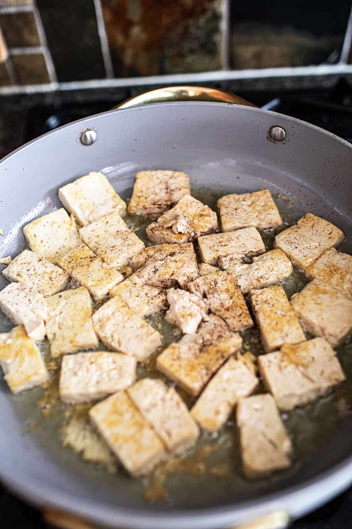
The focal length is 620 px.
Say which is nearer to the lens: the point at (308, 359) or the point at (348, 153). The point at (308, 359).
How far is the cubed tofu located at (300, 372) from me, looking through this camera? 30.8 cm.
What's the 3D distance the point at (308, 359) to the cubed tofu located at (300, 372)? 0.9 cm.
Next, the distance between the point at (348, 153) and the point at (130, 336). 16.7 cm.
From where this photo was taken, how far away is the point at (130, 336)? 32.9 cm.
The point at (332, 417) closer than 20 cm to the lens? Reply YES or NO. NO.
